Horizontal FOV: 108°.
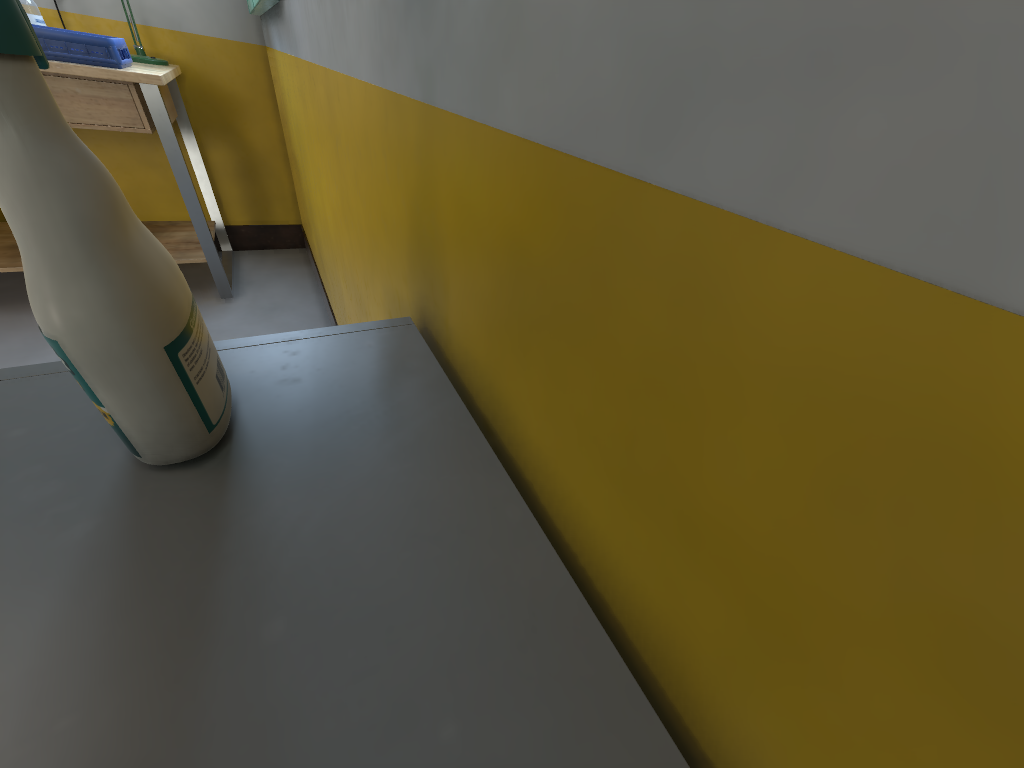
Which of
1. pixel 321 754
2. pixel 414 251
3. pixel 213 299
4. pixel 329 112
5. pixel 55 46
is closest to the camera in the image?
pixel 321 754

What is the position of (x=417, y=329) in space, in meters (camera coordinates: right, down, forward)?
(-0.106, -0.061, 0.417)

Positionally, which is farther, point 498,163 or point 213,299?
point 213,299

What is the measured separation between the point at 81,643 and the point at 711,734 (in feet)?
0.95

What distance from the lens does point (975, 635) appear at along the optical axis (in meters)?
0.09

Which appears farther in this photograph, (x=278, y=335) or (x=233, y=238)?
(x=233, y=238)

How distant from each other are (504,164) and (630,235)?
0.360 feet

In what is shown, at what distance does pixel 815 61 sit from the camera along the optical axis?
0.09m

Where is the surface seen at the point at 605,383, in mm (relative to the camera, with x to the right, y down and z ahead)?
(45, 0, 180)

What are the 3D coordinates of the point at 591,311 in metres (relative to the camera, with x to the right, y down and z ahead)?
(0.038, -0.035, 0.178)

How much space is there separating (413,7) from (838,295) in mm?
358

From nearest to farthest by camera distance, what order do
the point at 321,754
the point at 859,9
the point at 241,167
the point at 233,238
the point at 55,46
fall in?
the point at 859,9, the point at 321,754, the point at 55,46, the point at 241,167, the point at 233,238

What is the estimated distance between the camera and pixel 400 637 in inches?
7.50

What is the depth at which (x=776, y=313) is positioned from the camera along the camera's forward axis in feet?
0.36

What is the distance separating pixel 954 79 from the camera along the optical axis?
0.07 m

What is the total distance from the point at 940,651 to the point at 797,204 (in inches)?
4.68

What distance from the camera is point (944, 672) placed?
0.09 m

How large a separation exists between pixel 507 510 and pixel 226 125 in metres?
2.69

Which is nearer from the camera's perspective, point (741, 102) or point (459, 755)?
point (741, 102)

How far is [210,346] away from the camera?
26.4 cm

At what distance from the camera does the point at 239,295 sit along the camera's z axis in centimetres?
190.8

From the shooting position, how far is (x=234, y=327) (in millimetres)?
1693

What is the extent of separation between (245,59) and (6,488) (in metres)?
2.55
